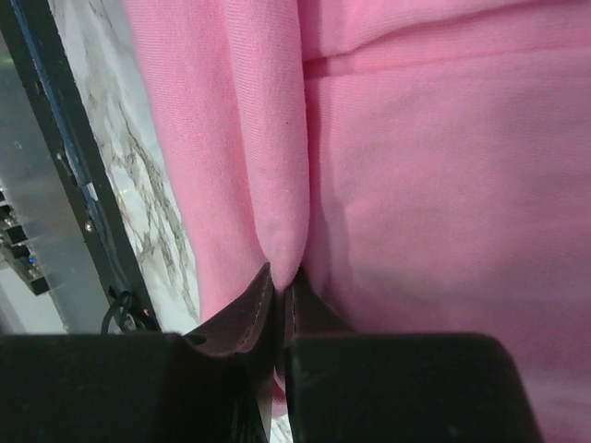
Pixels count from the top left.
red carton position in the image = Not found
